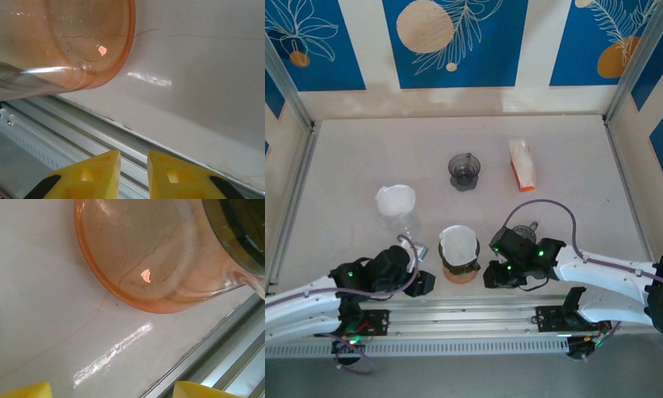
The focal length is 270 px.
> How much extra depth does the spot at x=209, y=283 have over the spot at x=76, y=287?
1.8 inches
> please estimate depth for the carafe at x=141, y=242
6.5 inches
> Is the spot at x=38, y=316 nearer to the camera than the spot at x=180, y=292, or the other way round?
the spot at x=38, y=316
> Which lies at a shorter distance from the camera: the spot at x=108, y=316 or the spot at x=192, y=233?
the spot at x=108, y=316
